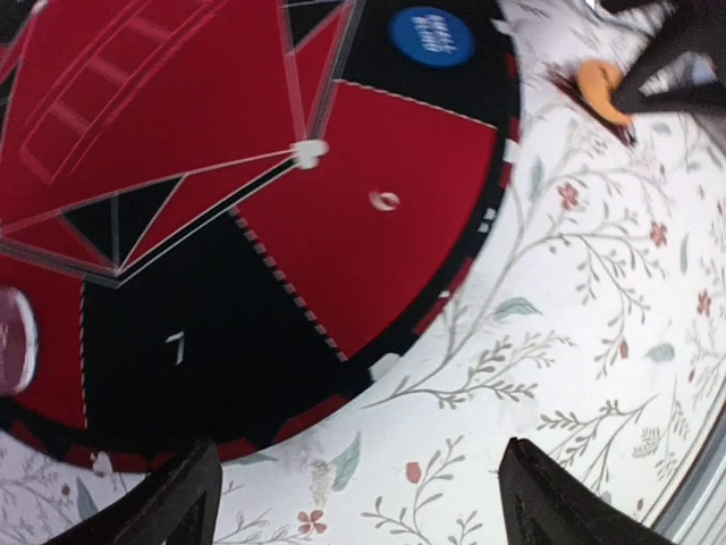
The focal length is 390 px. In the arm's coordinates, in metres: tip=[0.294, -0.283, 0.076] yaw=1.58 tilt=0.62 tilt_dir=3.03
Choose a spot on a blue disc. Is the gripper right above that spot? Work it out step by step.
Blue disc: at (432, 36)
Where the gripper would land: (346, 411)
Error right in the picture ~ 0.049 m
Error up in the picture ~ 0.199 m
Picture right, in the arm's axes = (cos(yaw), sin(yaw)) = (cos(1.58), sin(1.58)) = (-0.009, 1.000)
Picture up, in the arm's axes = (-sin(yaw), cos(yaw)) = (-1.000, -0.009)
Move = error right * picture right + error up * picture up = 0.049 * (-0.009, 1.000) + 0.199 * (-1.000, -0.009) = (-0.199, 0.047) m
Goal = tip + move = (0.294, -0.283) + (-0.199, 0.047) = (0.095, -0.236) m
Length of the move = sqrt((-0.199)**2 + 0.047**2) = 0.204 m
Lined up (within 0.02 m)? 0.204 >= 0.02, so no
